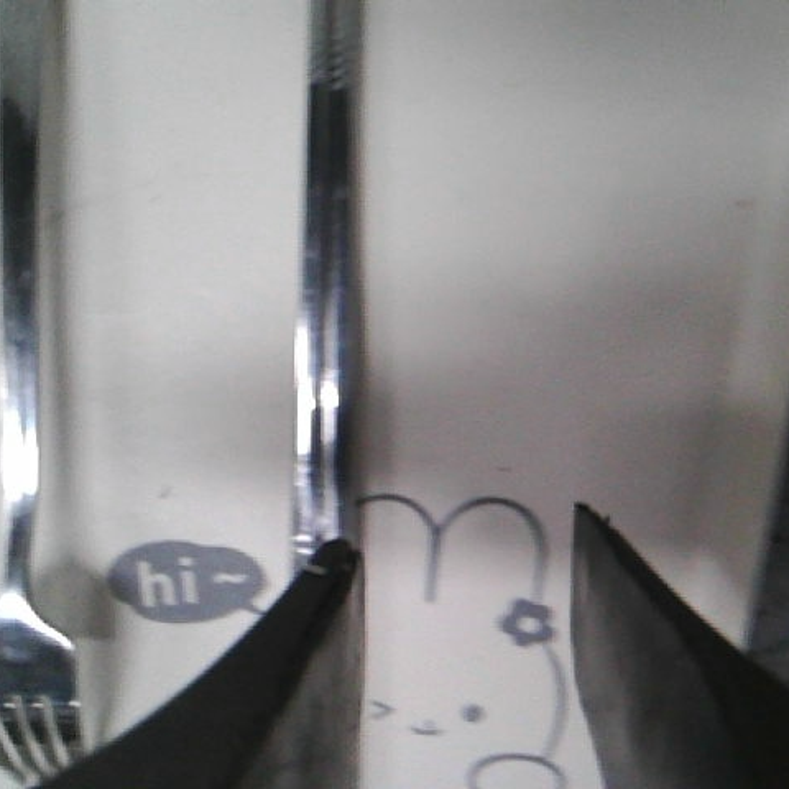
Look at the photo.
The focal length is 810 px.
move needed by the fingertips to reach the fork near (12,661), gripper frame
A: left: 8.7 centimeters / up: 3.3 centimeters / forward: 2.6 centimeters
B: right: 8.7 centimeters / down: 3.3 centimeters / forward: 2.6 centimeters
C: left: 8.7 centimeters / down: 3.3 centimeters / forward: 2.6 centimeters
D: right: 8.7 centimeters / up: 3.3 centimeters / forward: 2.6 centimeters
C
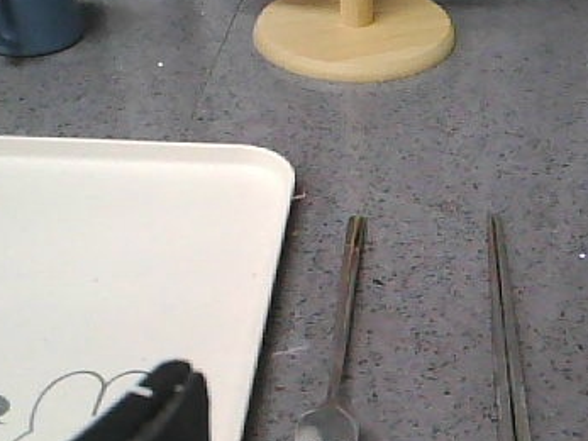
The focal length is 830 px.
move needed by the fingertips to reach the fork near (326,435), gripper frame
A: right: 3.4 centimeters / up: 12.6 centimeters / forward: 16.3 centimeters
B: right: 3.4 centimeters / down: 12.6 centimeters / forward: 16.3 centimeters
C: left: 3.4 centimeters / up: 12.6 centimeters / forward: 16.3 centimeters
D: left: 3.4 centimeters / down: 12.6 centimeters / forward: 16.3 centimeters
D
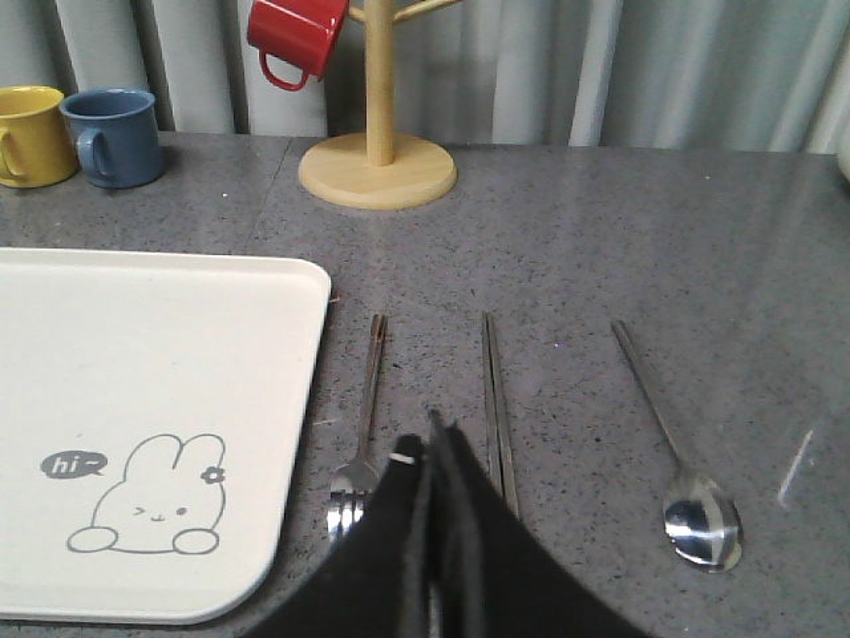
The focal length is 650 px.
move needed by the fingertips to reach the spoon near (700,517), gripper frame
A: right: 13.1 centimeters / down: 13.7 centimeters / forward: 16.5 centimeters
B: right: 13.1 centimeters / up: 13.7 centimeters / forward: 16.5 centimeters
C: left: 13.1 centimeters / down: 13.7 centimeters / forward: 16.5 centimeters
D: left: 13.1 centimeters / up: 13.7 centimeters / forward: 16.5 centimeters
A
